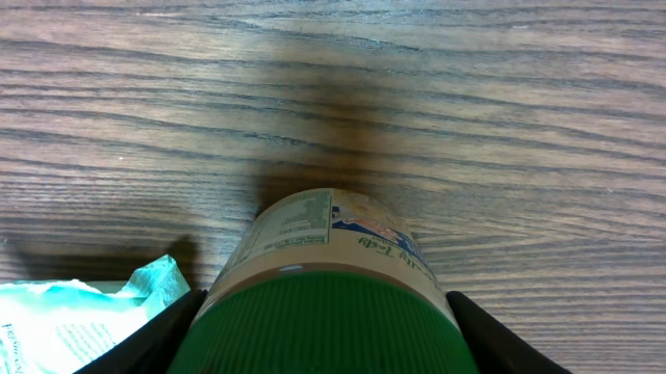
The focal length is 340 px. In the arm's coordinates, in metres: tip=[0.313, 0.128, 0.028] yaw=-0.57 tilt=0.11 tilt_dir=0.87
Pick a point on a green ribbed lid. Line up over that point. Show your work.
Green ribbed lid: pixel (317, 322)
Going straight down, the gripper lands at: (328, 245)
Error right in the picture ≈ -0.002 m
Error up in the picture ≈ 0.024 m, ignoring height (the point only appears below the landing spot because of the viewpoint)
Picture right, in the arm's axes = (cos(yaw), sin(yaw)) = (cos(-0.57), sin(-0.57)) = (0.842, -0.540)
Picture up, in the arm's axes = (-sin(yaw), cos(yaw)) = (0.540, 0.842)
Move = error right · picture right + error up · picture up = -0.002 · (0.842, -0.540) + 0.024 · (0.540, 0.842) = (0.011, 0.021) m
Target = tip + move = (0.313, 0.128) + (0.011, 0.021) = (0.324, 0.149) m
Length of the move = √(0.011² + 0.021²) = 0.024 m
Already lined up (within 0.02 m)? 0.024 ≥ 0.02, so no
